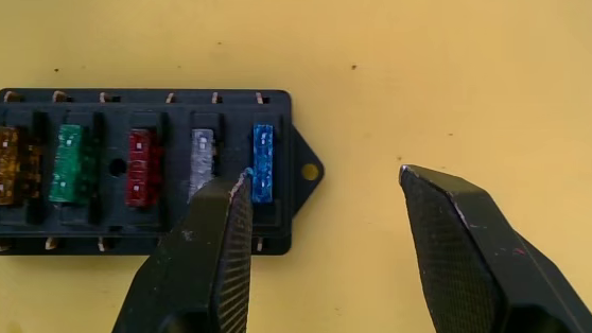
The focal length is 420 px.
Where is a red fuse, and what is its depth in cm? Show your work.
Pixel: (144, 175)
Endpoints: (142, 206), (147, 129)
Span in the image = √((147 - 142)² + (206 - 129)²) = 77 px
Physical span ≈ 2.2 cm
Depth = focal length × physical span / span in the image = 420 × 2.2 / 77 = 12.0 cm
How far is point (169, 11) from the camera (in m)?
0.150
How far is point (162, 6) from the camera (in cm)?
15.0
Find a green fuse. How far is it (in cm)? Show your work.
Pixel: (73, 180)
Endpoints: (70, 202), (81, 126)
Span in the image = √((81 - 70)² + (202 - 126)²) = 77 px
Physical span ≈ 2.2 cm
Depth = focal length × physical span / span in the image = 420 × 2.2 / 77 = 12.0 cm
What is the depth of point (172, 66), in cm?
14.8
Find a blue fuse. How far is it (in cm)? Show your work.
Pixel: (262, 182)
Endpoints: (261, 203), (263, 124)
Span in the image = √((263 - 261)² + (203 - 124)²) = 79 px
Physical span ≈ 2.4 cm
Depth = focal length × physical span / span in the image = 420 × 2.4 / 79 = 12.8 cm
